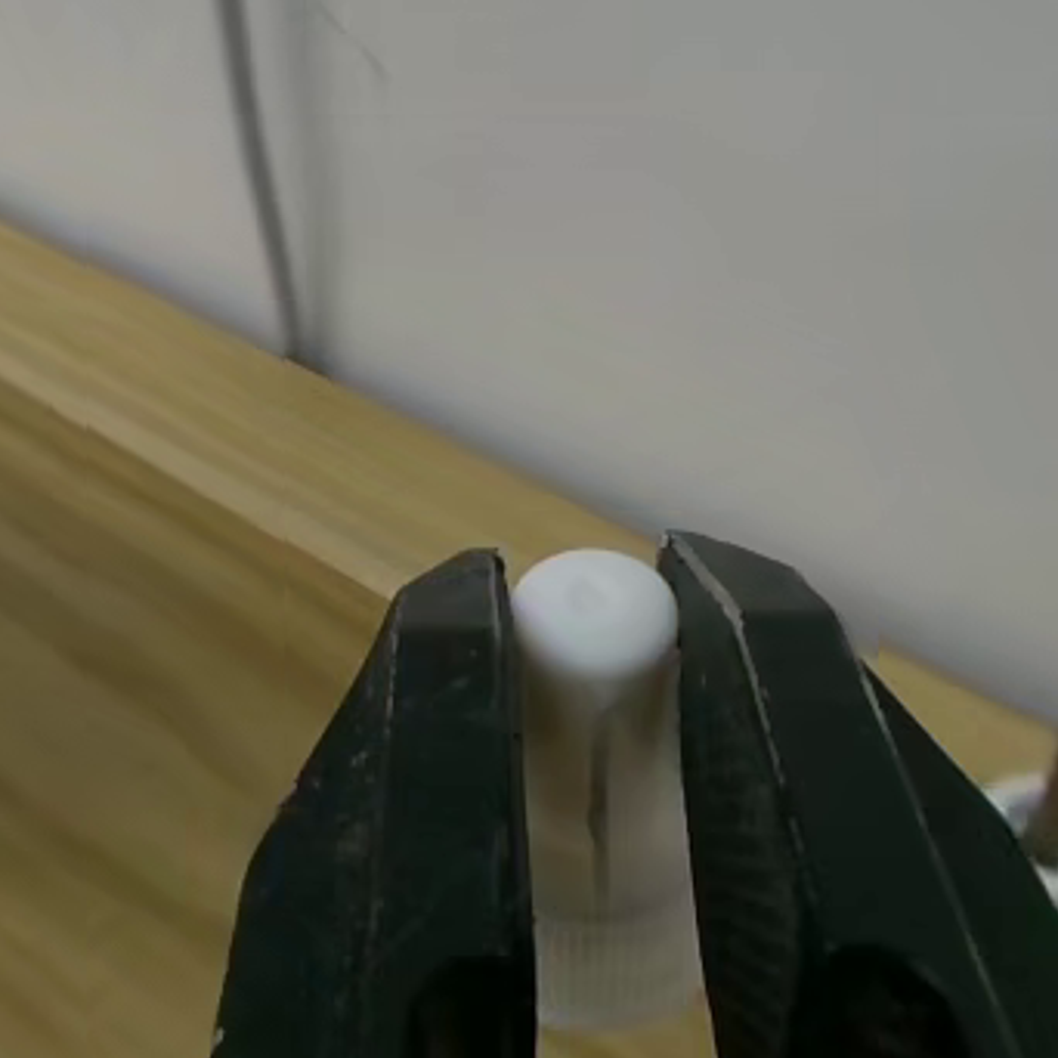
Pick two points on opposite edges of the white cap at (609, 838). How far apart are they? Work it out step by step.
Actual span ≈ 4.2 cm
Endpoints: (590, 547), (622, 1026)
Apparent span = sqrt((622 - 590)^2 + (1026 - 547)^2) = 480 px
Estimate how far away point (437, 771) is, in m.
0.069
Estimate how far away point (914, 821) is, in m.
0.066
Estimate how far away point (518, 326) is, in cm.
34.5
